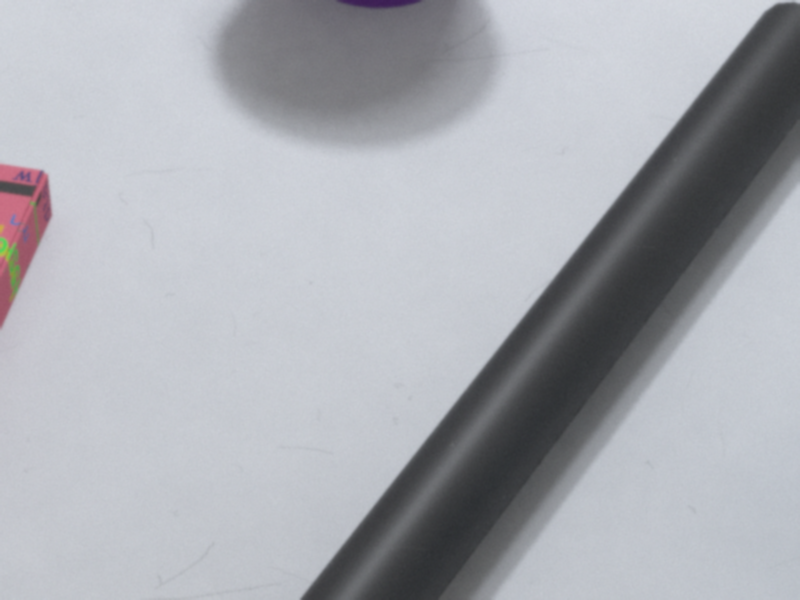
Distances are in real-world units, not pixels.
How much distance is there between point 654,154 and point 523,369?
0.090 metres

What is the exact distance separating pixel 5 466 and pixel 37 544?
0.089 feet

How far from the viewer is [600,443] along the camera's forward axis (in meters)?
0.804

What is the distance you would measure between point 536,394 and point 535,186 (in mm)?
102

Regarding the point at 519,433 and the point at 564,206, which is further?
the point at 564,206

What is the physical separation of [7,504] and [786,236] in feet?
0.707

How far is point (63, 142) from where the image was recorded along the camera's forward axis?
88.4cm

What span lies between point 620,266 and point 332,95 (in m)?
0.121

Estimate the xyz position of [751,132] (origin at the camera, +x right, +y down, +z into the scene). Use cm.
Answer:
(9.1, -4.3, 85.3)

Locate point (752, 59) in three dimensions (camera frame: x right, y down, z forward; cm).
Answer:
(9.3, -6.3, 86.8)

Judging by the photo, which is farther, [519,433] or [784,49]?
[784,49]

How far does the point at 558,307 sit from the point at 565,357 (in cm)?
1.5

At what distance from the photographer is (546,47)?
91.1 centimetres

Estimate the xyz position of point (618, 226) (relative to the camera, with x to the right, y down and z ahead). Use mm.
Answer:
(54, -18, 822)

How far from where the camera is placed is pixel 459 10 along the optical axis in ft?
3.029

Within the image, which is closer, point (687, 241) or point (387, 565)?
point (387, 565)

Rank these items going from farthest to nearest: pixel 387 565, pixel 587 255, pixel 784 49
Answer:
pixel 784 49 > pixel 587 255 > pixel 387 565

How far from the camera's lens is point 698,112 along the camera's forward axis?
0.855 metres

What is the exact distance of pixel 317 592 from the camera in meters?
0.739

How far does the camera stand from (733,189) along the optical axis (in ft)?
2.775

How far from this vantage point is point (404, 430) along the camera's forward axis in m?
0.807

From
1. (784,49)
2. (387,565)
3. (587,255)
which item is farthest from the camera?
(784,49)

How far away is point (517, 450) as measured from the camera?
2.540 ft
